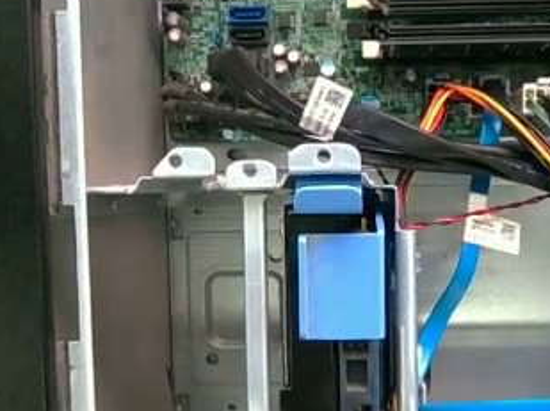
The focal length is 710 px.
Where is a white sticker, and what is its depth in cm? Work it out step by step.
Pixel: (326, 105)
Edge pixels: (312, 133), (336, 83)
Apparent size = sqrt((336 - 312)**2 + (133 - 83)**2) = 55 px
True size ~ 2.0 cm
Distance from the camera = focal length * true size / apparent size = 710 * 2.0 / 55 = 25.8 cm
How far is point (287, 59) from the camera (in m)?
0.302
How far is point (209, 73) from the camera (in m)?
0.279
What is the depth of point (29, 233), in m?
0.157
